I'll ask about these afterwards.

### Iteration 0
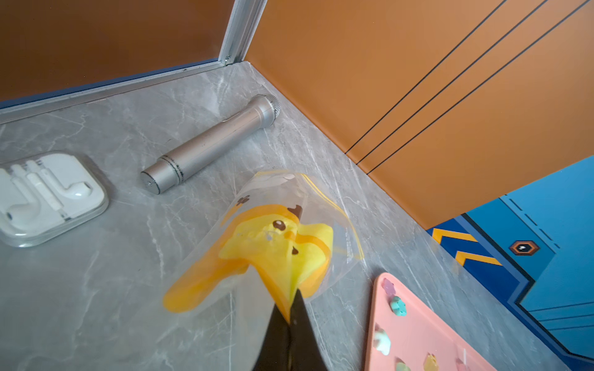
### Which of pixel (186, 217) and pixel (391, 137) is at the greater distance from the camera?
pixel (391, 137)


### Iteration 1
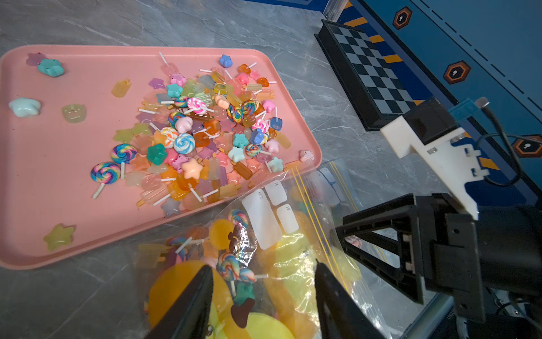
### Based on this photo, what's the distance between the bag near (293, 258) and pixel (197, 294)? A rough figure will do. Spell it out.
fourteen centimetres

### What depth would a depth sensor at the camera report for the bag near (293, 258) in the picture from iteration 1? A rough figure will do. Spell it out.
twenty centimetres

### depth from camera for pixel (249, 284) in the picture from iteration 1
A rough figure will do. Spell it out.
nineteen centimetres

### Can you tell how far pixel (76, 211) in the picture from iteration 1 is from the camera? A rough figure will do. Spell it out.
nineteen centimetres

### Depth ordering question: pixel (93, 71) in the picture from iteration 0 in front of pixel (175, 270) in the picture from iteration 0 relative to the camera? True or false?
false

